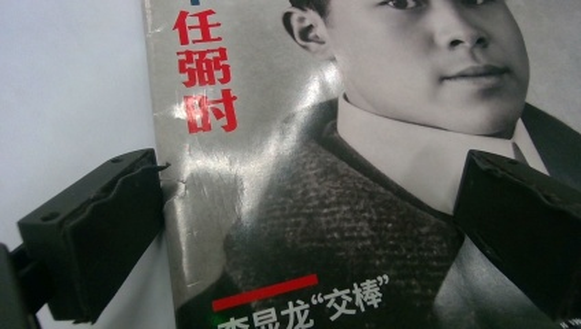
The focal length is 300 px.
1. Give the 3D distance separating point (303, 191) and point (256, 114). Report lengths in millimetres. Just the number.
29
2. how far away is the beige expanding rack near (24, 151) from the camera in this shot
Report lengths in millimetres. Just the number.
not in frame
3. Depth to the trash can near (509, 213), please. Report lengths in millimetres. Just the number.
not in view
